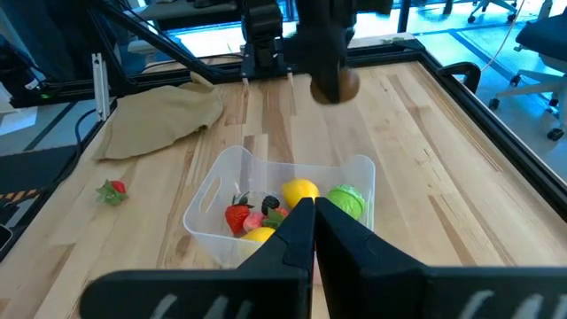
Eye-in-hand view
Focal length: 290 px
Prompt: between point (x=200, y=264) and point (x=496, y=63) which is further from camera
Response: point (x=496, y=63)

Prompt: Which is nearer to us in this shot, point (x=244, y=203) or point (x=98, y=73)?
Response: point (x=244, y=203)

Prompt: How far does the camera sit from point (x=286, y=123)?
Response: 56 cm

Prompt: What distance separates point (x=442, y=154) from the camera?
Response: 45 cm

